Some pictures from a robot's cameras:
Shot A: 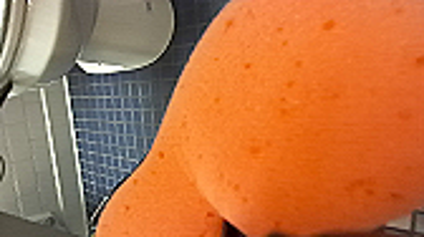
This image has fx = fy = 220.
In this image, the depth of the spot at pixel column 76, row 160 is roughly 113.2 cm.
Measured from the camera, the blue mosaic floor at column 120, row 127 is 92.8 cm away.
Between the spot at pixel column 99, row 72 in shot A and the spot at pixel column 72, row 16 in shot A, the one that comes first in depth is the spot at pixel column 72, row 16 in shot A.
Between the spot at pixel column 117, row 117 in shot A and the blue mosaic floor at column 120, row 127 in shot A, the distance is 4.4 cm.
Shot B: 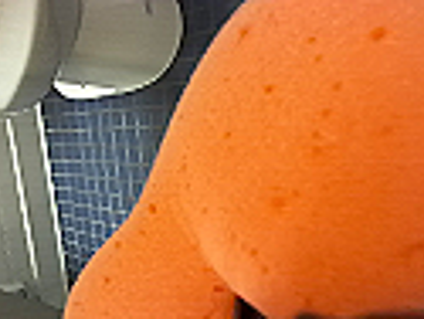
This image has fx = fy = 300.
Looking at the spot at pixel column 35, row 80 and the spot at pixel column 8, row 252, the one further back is the spot at pixel column 8, row 252.
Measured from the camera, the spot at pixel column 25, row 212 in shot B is 106.4 cm away.
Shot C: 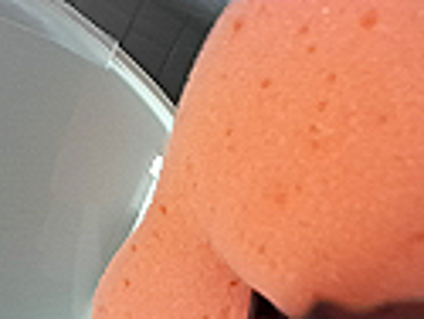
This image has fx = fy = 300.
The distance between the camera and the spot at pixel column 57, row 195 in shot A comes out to 105.5 cm.
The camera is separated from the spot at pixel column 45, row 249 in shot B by 113.0 cm.
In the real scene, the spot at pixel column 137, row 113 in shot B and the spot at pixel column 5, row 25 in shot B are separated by 46.0 cm, point to point.
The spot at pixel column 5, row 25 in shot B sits 38.1 cm from the camera.
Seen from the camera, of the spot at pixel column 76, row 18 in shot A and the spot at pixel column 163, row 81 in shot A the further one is the spot at pixel column 163, row 81 in shot A.
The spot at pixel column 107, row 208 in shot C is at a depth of 26.3 cm.
